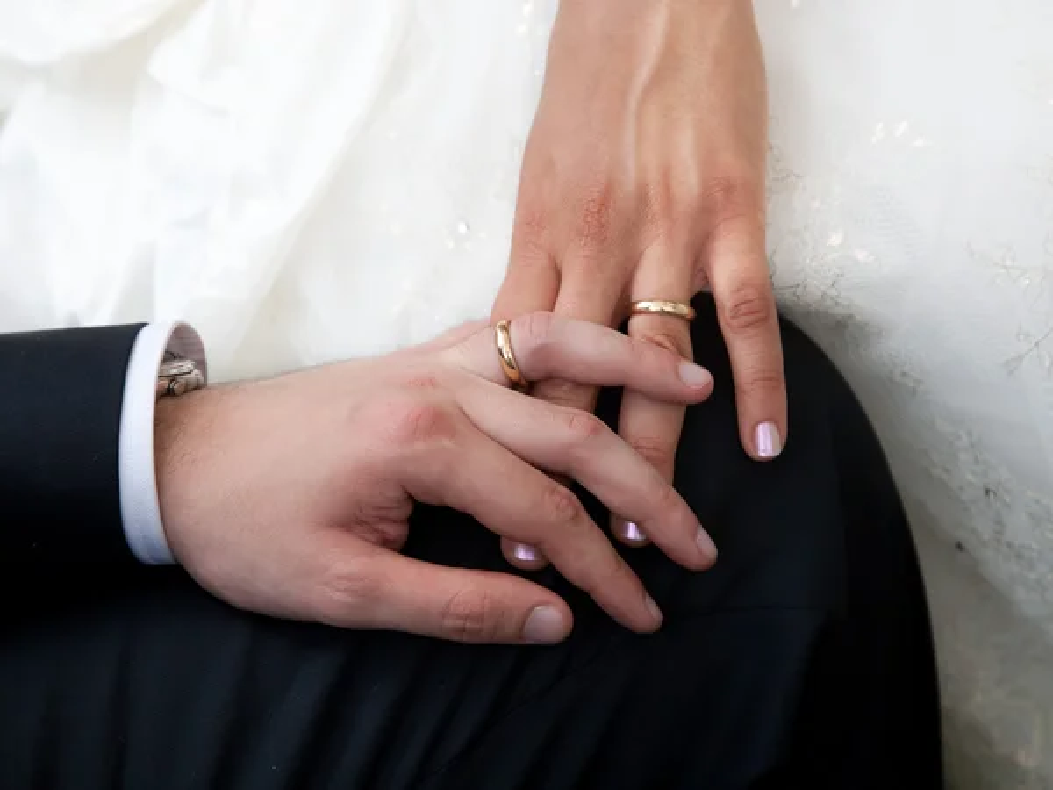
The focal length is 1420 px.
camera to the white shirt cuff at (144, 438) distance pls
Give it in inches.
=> 17.3 inches
